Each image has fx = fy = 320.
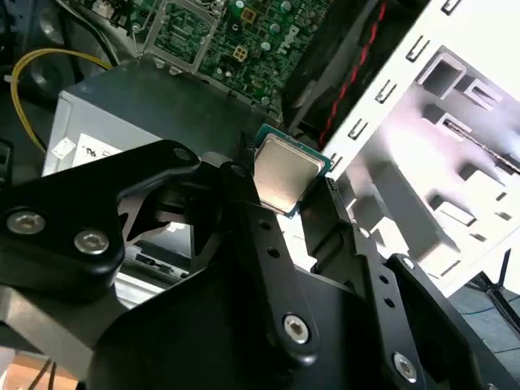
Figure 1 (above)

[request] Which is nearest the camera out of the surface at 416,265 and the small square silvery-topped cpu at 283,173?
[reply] the surface at 416,265
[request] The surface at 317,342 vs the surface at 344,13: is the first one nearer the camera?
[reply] yes
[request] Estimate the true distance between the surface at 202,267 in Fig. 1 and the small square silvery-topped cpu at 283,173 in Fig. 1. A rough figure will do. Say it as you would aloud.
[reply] seven centimetres
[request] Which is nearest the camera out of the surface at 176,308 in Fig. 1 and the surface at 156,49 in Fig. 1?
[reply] the surface at 176,308 in Fig. 1
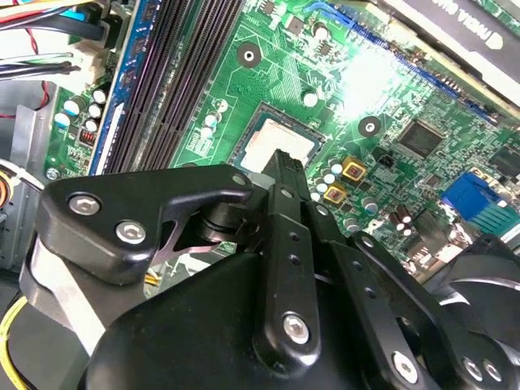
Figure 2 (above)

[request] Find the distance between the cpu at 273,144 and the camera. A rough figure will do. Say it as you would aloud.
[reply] eighteen centimetres
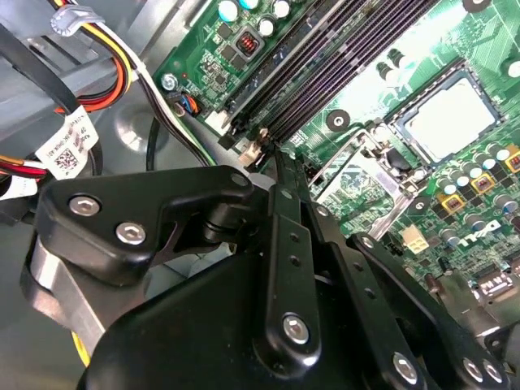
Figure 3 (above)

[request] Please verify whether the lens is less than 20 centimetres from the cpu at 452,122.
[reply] yes
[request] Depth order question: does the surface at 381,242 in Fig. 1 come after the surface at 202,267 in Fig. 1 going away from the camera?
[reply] yes
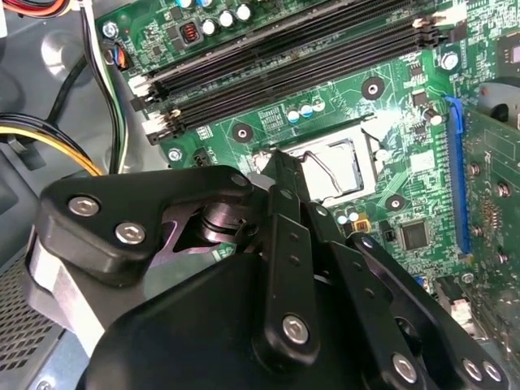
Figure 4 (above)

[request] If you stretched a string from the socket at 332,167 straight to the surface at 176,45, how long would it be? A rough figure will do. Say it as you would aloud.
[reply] eleven centimetres
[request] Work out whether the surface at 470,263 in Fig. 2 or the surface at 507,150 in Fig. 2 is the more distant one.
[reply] the surface at 507,150 in Fig. 2
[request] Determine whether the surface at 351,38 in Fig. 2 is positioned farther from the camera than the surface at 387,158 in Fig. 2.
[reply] no
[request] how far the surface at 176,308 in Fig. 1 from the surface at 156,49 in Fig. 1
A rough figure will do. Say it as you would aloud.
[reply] twenty-seven centimetres
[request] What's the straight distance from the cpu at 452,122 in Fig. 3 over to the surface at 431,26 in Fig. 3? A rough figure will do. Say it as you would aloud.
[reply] five centimetres
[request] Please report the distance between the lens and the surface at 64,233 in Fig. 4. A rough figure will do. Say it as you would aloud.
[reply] seven centimetres
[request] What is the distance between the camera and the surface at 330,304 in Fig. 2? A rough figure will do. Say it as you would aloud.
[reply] eight centimetres
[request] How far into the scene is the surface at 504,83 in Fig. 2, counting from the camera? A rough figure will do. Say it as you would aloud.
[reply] nine centimetres
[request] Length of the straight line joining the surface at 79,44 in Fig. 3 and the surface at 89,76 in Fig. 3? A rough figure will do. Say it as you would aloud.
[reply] five centimetres
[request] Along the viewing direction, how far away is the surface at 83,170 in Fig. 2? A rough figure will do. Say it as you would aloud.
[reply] twenty centimetres
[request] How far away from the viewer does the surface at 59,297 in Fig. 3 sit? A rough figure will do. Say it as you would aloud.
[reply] seven centimetres
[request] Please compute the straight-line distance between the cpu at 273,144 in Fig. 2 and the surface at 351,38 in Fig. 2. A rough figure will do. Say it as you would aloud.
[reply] six centimetres
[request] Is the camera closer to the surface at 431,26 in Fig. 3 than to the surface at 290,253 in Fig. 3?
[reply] no
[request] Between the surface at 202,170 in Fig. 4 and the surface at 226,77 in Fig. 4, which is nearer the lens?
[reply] the surface at 202,170 in Fig. 4
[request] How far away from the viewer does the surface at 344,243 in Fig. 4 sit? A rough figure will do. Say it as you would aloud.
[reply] twelve centimetres
